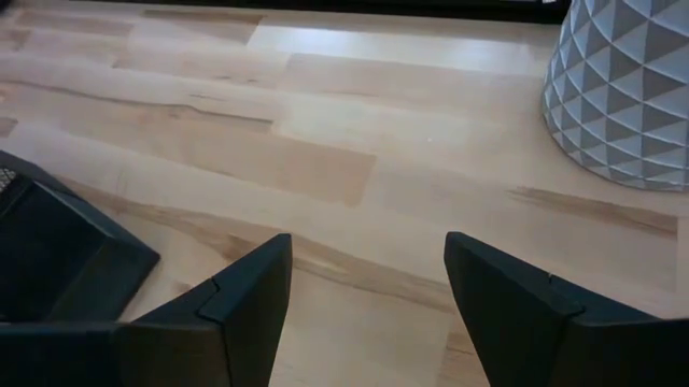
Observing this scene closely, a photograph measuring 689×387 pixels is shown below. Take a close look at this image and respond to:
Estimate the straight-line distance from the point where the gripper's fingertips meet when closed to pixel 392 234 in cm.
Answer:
12.9

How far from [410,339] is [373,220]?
79 mm

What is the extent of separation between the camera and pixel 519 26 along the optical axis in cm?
27.7

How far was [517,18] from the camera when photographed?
277mm

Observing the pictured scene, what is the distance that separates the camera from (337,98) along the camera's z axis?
29.4 cm

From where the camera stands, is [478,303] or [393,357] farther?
[393,357]

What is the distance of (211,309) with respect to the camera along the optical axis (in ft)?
0.20

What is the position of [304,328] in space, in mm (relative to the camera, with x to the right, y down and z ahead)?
(-25, 87, 225)

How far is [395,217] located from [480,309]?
154 millimetres

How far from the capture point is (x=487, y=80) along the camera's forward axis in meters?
0.27

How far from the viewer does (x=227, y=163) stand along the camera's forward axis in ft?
0.97

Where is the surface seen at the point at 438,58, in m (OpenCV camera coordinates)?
(0.078, -0.109, 0.284)

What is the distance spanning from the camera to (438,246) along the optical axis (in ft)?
0.74

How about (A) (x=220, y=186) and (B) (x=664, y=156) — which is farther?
(A) (x=220, y=186)

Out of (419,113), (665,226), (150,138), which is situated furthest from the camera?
(150,138)

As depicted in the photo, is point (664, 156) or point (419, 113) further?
point (419, 113)

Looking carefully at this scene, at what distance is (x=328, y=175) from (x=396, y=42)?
0.442ft

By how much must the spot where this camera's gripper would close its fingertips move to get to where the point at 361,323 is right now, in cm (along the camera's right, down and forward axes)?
(0.1, 6.3, 10.9)

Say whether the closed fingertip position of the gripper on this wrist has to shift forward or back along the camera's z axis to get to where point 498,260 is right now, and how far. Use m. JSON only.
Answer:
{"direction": "back", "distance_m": 0.024}

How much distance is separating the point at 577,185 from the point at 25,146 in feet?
1.68

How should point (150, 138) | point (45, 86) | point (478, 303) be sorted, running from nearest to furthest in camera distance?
point (478, 303) → point (150, 138) → point (45, 86)

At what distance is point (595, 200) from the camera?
21.3cm

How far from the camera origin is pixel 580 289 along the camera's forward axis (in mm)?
68

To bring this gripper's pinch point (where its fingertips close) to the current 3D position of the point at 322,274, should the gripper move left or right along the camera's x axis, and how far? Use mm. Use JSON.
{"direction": "left", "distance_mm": 24}

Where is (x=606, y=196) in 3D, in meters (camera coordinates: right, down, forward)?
(0.161, 0.002, 0.212)

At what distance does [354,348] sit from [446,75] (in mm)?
211

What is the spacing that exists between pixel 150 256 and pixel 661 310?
1.086 feet
